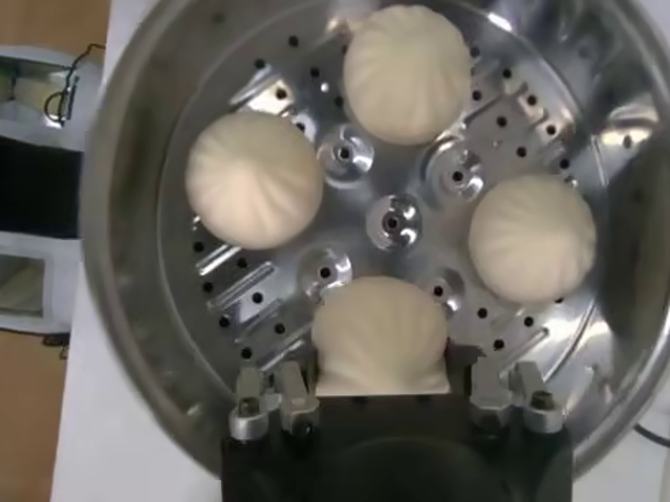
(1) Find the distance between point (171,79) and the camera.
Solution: approximately 24.8 centimetres
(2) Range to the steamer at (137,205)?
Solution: approximately 24.9 centimetres
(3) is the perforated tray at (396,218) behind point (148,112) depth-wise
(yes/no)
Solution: yes
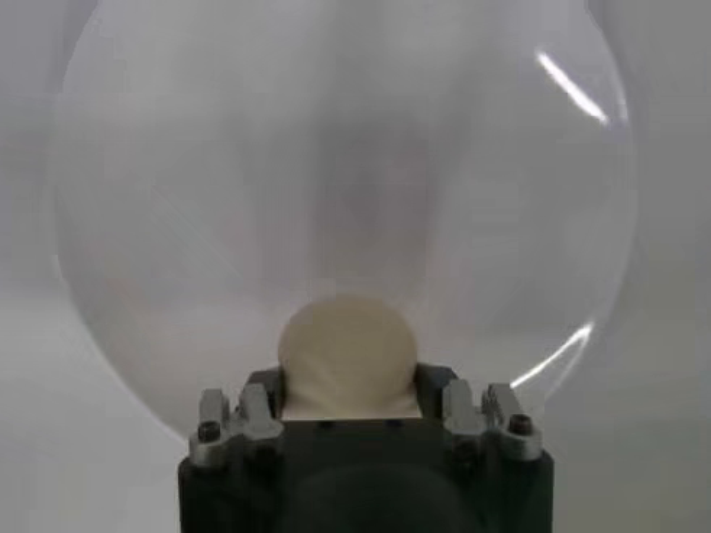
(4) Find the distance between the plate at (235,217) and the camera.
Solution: approximately 27.0 centimetres
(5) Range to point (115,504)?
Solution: approximately 27.8 centimetres
